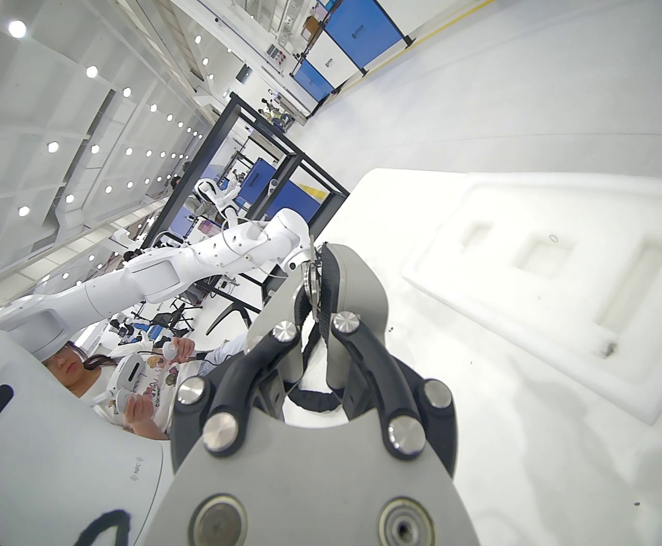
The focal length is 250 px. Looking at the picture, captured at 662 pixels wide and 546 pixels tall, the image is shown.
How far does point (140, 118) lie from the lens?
16.605 feet

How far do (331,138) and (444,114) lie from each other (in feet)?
7.727

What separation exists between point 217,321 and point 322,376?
819 mm

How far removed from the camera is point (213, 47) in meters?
5.356

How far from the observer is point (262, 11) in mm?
4826

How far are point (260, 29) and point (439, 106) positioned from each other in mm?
4391

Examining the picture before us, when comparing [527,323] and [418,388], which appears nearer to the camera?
[418,388]

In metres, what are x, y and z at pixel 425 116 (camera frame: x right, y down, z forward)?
(0.858, -1.170, 1.951)

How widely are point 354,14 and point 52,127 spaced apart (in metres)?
4.768

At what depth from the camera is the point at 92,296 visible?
0.477 meters

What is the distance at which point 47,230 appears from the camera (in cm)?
444.0

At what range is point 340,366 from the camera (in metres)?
0.090

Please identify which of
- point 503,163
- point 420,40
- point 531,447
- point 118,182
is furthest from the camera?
point 118,182

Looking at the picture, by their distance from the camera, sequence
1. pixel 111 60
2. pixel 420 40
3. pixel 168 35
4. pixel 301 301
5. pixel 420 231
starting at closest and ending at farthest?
1. pixel 301 301
2. pixel 420 231
3. pixel 420 40
4. pixel 111 60
5. pixel 168 35

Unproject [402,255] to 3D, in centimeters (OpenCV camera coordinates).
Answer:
(16.0, -0.9, 48.2)

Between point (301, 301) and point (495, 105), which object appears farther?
point (495, 105)

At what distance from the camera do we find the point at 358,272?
0.352ft

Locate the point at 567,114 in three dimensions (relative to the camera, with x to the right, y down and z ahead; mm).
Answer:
(1103, -646, 977)

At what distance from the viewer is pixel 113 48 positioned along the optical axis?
138.38 inches

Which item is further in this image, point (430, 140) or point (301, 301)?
point (430, 140)

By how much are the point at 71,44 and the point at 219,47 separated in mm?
3398

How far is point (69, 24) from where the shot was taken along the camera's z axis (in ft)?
8.628

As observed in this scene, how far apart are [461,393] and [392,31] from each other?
4.616m
